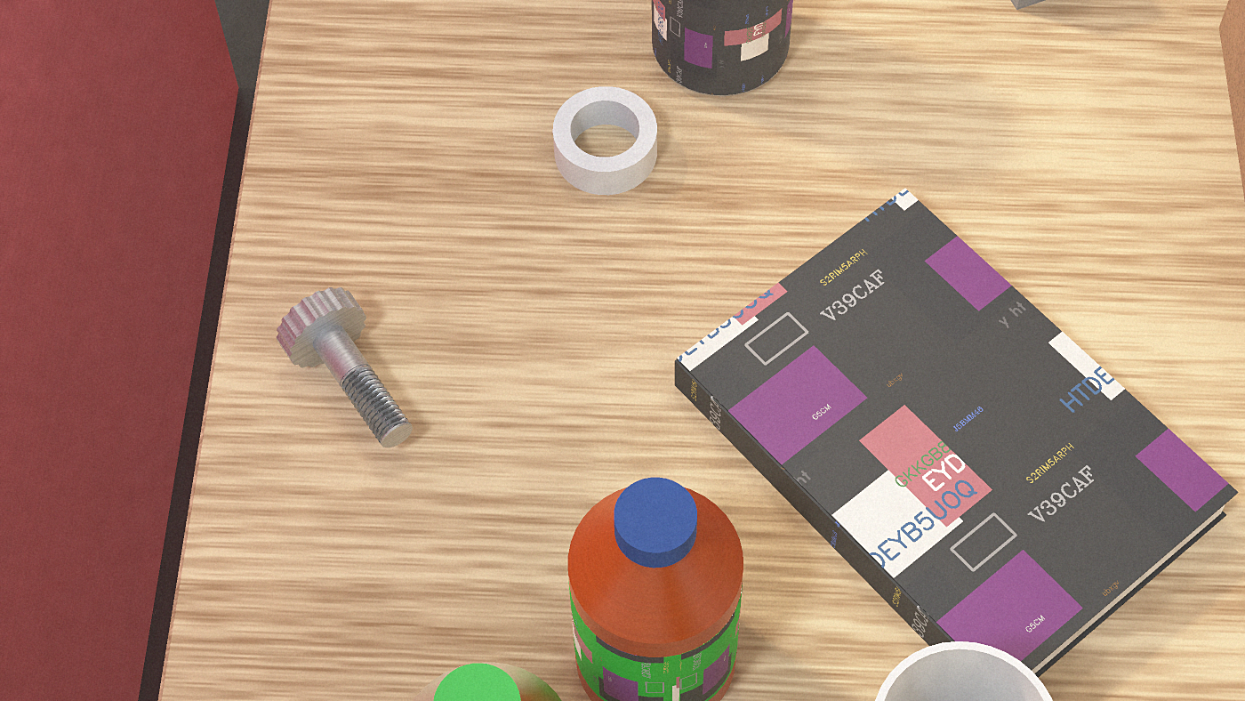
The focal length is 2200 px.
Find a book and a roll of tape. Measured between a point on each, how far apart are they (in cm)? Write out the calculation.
Book: pixel (951, 439), depth ≈ 92.7 cm
Roll of tape: pixel (598, 113), depth ≈ 103.0 cm
Offset across the image ≈ 21.1 cm
Depth offset = 103.0 - 92.7 = 10.3 cm
Total distance = sqrt(offset across the image^2 + depth offset^2) = sqrt(21.1^2 + 10.3^2) = 23.5 cm
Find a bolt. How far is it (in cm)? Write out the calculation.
Pixel: (333, 346)
Edge pixels: (302, 300), (401, 442)
Apparent size = sqrt((401 - 302)^2 + (442 - 300)^2) = 173 px
Physical size ≈ 7.6 cm
Distance from the camera = focal length * physical size / apparent size = 2200 * 7.6 / 173 = 96.6 cm
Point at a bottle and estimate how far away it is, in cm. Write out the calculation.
Pixel: (655, 595)
Edge pixels: (569, 589), (741, 589)
Apparent size = 741 - 569 = 172 px
Physical size ≈ 6.4 cm
Distance from the camera = focal length * physical size / apparent size = 2200 * 6.4 / 172 = 81.9 cm
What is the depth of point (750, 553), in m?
0.927
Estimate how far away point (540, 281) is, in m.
0.996
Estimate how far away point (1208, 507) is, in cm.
91.0
